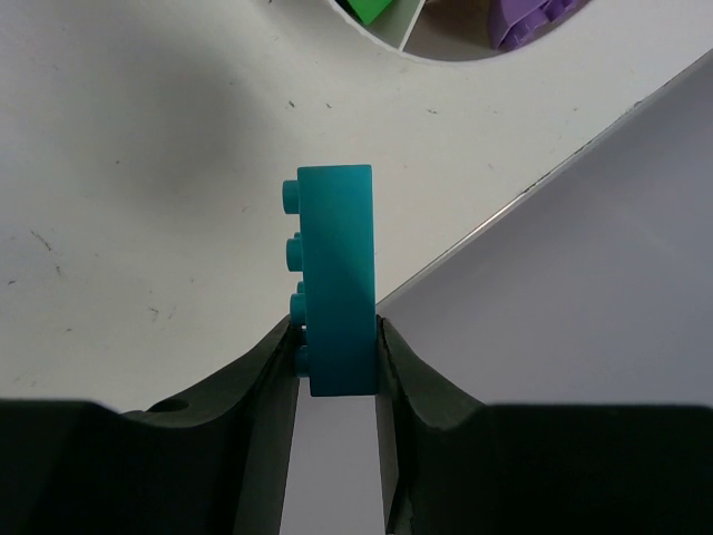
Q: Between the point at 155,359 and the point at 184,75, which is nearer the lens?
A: The point at 184,75
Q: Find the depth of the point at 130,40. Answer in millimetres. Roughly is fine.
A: Approx. 197 mm
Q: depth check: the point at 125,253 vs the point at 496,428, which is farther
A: The point at 125,253
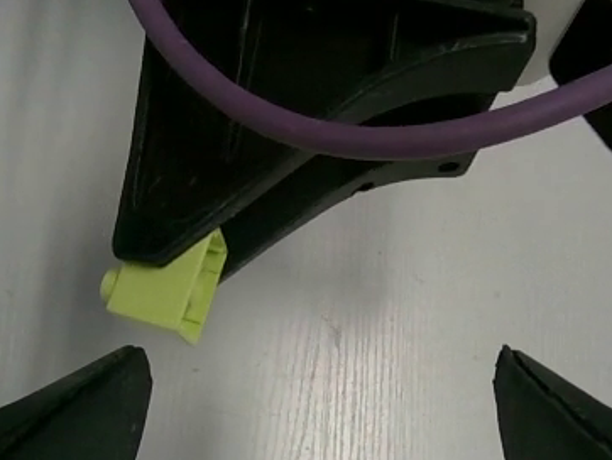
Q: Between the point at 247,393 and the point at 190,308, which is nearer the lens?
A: The point at 190,308
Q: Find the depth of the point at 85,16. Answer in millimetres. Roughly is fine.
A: Approx. 403 mm
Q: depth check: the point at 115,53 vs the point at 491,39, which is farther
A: The point at 115,53
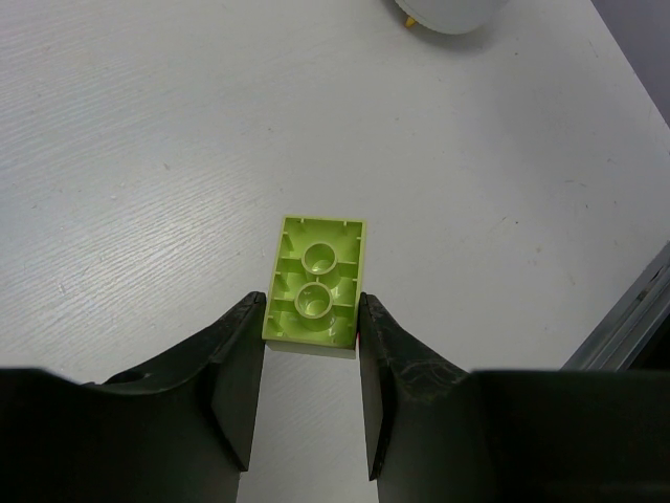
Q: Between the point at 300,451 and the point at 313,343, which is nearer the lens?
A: The point at 313,343
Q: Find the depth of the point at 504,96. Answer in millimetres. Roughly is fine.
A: Approx. 457 mm
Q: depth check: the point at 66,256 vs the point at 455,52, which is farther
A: The point at 455,52
